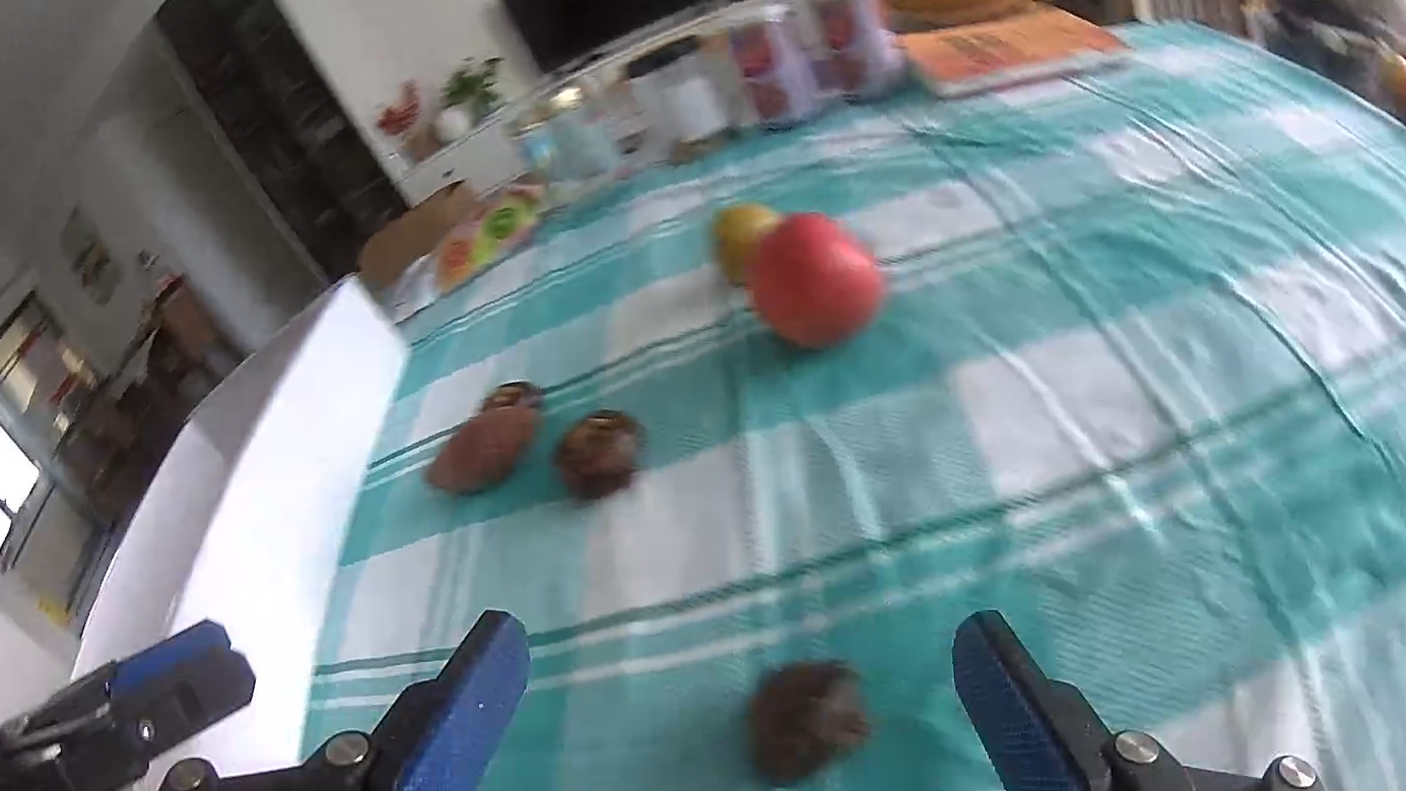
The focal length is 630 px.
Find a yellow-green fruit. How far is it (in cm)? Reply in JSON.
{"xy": [736, 226], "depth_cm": 34.8}
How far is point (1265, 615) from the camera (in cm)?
14.3
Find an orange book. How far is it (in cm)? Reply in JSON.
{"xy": [1046, 43], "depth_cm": 44.7}
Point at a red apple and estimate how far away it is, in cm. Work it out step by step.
Position in the image: (815, 281)
Edge pixels: (762, 239), (863, 326)
Apparent size = sqrt((863 - 762)^2 + (326 - 239)^2) = 133 px
Real size ≈ 6.2 cm
Distance = focal length * real size / apparent size = 630 * 6.2 / 133 = 29.4 cm
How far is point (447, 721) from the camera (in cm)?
8.1
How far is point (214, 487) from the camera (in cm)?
51.8
